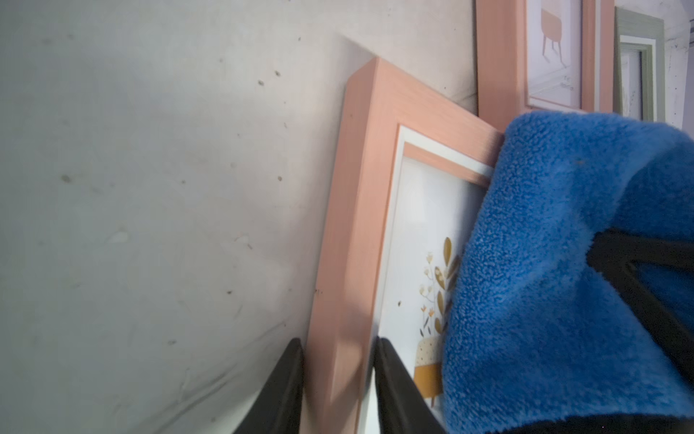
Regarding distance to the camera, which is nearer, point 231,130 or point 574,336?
point 231,130

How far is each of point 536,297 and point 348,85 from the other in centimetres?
13.3

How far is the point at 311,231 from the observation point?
9.4 centimetres

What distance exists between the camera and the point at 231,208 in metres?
0.081

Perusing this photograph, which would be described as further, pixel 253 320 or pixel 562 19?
pixel 562 19

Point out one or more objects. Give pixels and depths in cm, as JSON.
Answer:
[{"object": "blue cloth", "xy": [544, 263], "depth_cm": 12.1}]

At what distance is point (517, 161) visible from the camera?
0.372 feet

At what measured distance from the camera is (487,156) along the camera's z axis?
125 millimetres

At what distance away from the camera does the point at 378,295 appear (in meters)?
0.098

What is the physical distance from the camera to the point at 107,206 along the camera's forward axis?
67 millimetres

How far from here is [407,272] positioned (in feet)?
0.384

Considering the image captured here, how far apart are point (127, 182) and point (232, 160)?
0.093 ft

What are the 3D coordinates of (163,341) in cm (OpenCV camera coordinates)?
(-5.5, 3.7, 7.4)

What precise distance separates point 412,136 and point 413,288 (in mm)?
68

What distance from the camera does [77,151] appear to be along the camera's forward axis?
64 mm

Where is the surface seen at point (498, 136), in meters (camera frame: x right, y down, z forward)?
(0.082, -0.038, 0.127)

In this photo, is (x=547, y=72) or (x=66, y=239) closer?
(x=66, y=239)

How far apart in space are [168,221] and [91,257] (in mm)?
20
